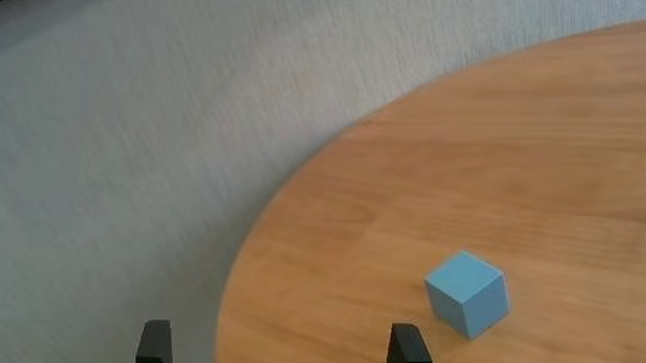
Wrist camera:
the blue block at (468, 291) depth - 29 cm
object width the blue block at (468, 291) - 4 cm
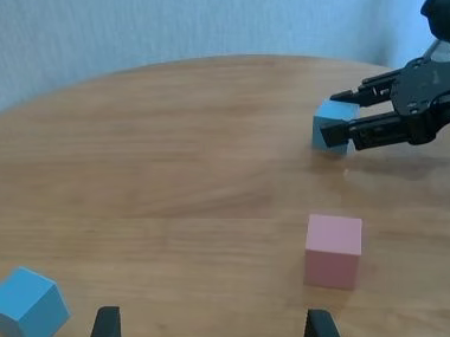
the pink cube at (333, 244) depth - 26 cm
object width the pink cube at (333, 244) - 3 cm
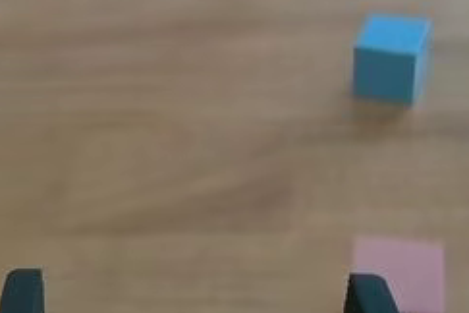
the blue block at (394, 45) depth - 36 cm
